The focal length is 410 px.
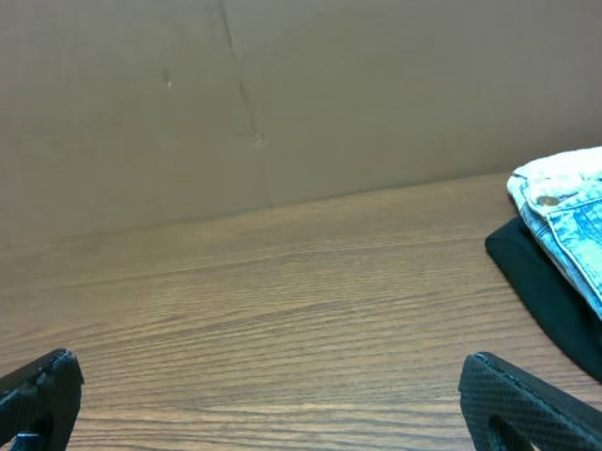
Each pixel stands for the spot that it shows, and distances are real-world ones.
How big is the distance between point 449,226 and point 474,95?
191 mm

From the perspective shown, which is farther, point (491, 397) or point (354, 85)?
point (354, 85)

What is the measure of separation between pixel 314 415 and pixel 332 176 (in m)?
0.389

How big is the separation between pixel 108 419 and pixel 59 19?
1.659 feet

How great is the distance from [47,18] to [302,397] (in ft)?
1.879

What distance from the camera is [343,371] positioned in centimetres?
33.0

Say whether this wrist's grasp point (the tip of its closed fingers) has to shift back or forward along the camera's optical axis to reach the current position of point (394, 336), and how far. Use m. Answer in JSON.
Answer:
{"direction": "forward", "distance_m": 0.260}

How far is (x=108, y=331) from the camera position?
0.435m

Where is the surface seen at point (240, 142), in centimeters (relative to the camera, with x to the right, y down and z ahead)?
(-9.1, -12.3, 59.7)

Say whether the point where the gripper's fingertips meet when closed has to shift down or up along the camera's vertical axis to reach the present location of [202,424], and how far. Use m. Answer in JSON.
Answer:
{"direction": "down", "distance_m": 0.118}

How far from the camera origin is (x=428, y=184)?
60.9 centimetres

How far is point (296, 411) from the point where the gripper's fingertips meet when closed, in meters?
0.233

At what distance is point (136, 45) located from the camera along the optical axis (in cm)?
53.1

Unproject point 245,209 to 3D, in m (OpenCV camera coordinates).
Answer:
(-0.091, -0.025, 0.656)

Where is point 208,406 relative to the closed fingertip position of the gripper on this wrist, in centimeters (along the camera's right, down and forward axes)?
(-6.6, 11.0, 22.5)

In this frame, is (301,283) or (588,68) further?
(588,68)

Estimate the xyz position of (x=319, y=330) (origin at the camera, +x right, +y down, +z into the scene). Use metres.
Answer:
(0.016, 0.096, 0.377)

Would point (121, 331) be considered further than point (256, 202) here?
No

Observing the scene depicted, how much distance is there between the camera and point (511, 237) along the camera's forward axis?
42.4 centimetres

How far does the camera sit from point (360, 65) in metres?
0.539

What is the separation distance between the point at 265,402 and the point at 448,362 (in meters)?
0.144

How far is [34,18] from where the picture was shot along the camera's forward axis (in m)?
0.517

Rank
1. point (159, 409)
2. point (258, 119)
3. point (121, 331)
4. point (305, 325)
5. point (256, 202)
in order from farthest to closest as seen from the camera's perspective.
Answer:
1. point (256, 202)
2. point (258, 119)
3. point (121, 331)
4. point (305, 325)
5. point (159, 409)

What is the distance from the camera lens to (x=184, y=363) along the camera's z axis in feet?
1.210

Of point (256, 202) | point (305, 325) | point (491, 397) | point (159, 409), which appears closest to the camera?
point (491, 397)

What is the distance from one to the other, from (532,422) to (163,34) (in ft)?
1.896

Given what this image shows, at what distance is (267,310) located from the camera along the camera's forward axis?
0.418 m
